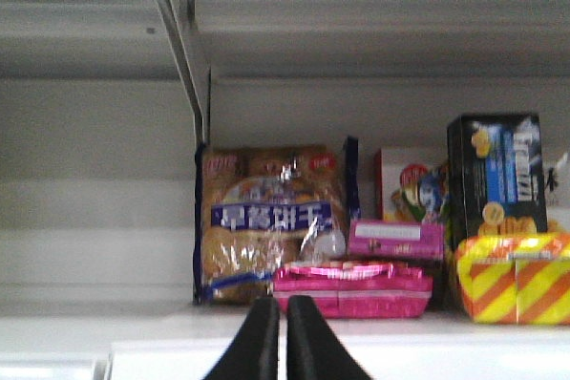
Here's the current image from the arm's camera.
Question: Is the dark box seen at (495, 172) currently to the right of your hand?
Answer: yes

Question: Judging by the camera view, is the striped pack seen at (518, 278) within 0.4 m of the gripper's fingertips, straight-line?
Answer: yes

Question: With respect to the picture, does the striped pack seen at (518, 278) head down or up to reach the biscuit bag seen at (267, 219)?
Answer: up

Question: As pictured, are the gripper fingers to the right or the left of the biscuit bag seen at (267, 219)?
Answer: right

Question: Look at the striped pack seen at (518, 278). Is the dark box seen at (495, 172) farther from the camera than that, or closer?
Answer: farther

